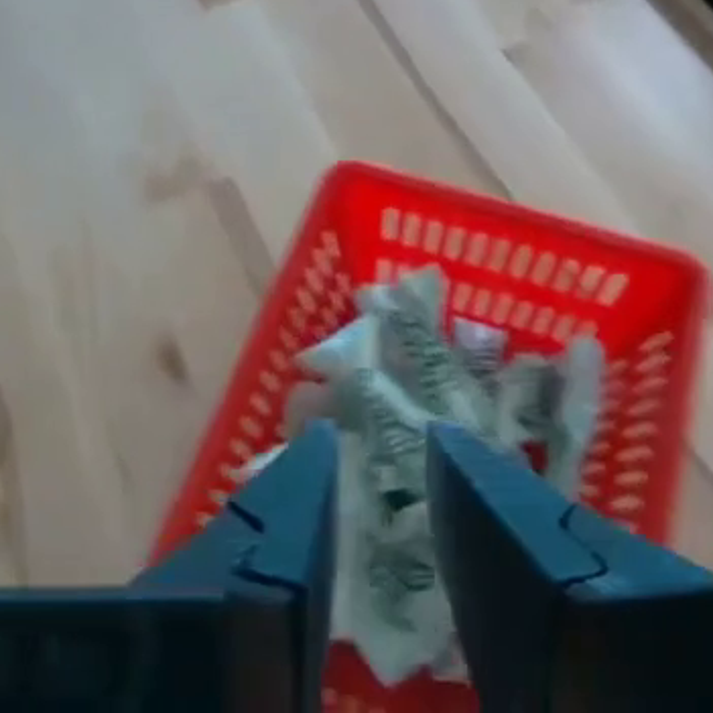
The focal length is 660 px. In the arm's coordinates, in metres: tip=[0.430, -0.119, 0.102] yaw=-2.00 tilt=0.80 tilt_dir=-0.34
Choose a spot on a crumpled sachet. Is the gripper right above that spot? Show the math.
Crumpled sachet: at (395, 470)
Spot straight below the gripper: (397, 536)
Offset right in the picture ≈ 0.000 m
Offset up in the picture ≈ 0.017 m
Picture right, in the arm's axes = (cos(yaw), sin(yaw)) = (cos(-2.00), sin(-2.00)) = (-0.416, -0.909)
Picture up, in the arm's axes = (-sin(yaw), cos(yaw)) = (0.909, -0.416)
Move = offset right × picture right + offset up × picture up = 0.000 × (-0.416, -0.909) + 0.017 × (0.909, -0.416) = (0.015, -0.007) m
Goal = tip + move = (0.430, -0.119) + (0.015, -0.007) = (0.445, -0.126) m
Distance to move = √(0.015² + (-0.007)²) = 0.017 m
Lined up (within 0.02 m)? 0.017 < 0.02, so yes
